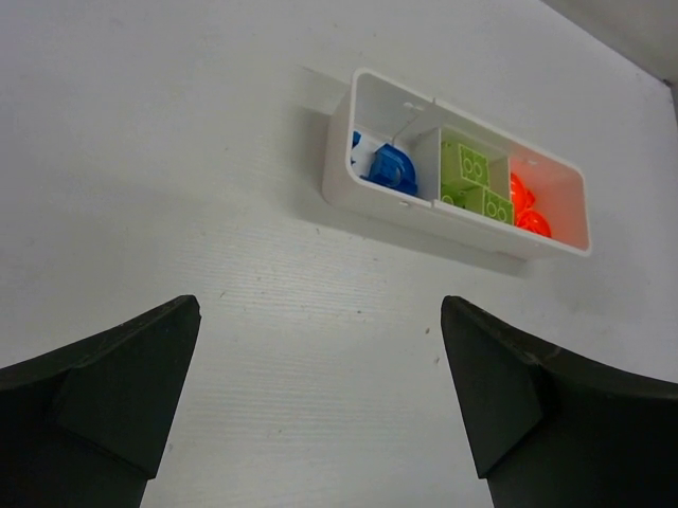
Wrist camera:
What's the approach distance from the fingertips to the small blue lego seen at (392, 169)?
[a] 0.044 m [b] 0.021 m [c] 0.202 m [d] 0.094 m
c

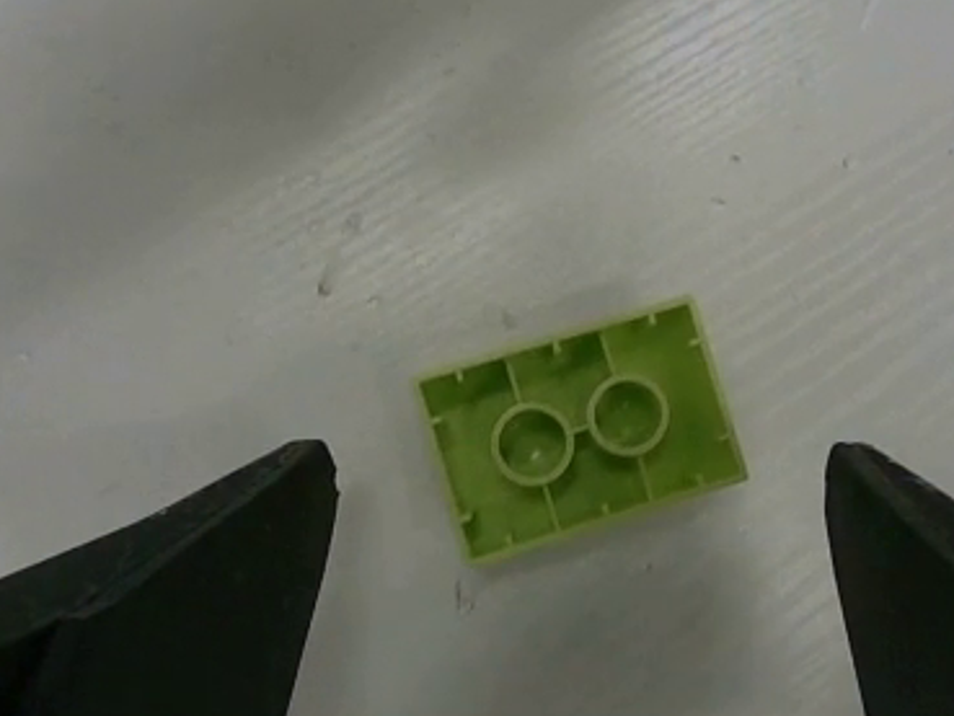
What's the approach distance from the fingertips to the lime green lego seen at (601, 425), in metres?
0.022 m

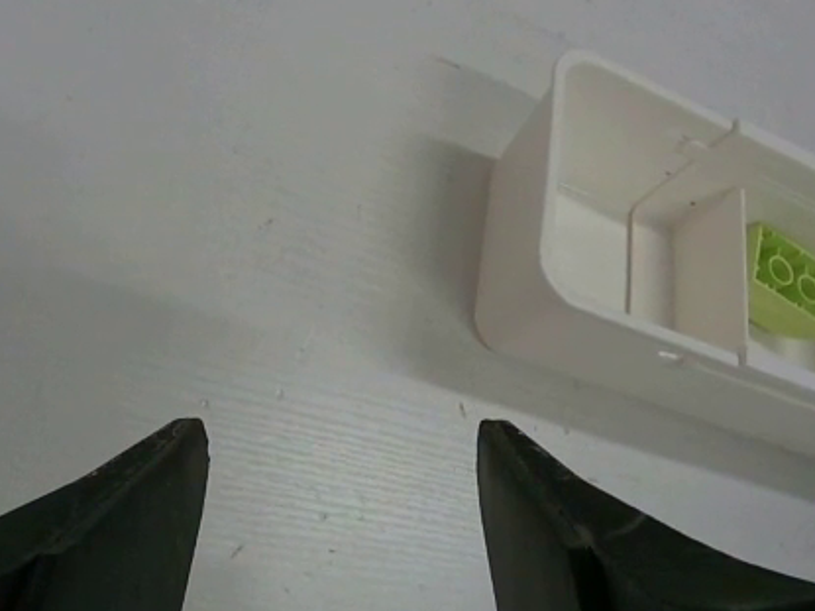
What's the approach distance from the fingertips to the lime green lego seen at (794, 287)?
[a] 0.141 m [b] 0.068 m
a

